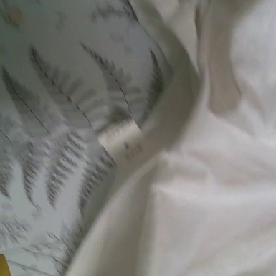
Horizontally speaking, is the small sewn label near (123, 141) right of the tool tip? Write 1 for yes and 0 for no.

0

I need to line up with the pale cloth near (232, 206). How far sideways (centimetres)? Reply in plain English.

Seen from the wrist camera, the pale cloth near (232, 206) is offset from the fingertips by 6.3 cm right.

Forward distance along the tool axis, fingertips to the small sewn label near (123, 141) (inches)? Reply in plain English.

The forward offset of the small sewn label near (123, 141) from the gripper's fingertips along the gripper's axis is 3.7 in.

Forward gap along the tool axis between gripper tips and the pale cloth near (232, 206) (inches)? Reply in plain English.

Ignoring sideways offset, the pale cloth near (232, 206) is ahead of the fingertips along the gripper's axis by 3.8 in.

